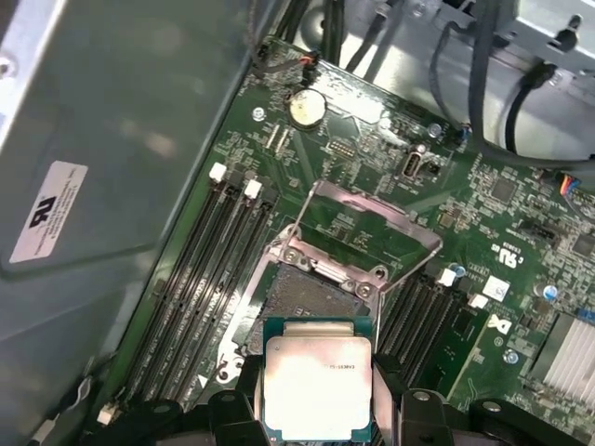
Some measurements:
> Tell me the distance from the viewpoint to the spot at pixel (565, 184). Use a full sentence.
From where the picture was taken, the spot at pixel (565, 184) is about 0.196 m away.
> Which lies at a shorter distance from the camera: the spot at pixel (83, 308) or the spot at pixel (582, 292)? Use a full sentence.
The spot at pixel (83, 308) and the spot at pixel (582, 292) differ in depth, and the closer of them is the spot at pixel (83, 308).
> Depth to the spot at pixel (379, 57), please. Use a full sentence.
From the viewpoint of this photo, the spot at pixel (379, 57) is 0.225 m away.
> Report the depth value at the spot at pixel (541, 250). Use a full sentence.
The spot at pixel (541, 250) has a depth from the camera of 0.216 m.
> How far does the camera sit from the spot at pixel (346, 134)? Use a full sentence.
The distance from the camera to the spot at pixel (346, 134) comes out to 0.213 m.
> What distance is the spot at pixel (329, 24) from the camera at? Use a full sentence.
From where the picture was taken, the spot at pixel (329, 24) is about 0.218 m away.
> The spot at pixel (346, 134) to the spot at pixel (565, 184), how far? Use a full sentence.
distance from the spot at pixel (346, 134) to the spot at pixel (565, 184) is roughly 0.121 m
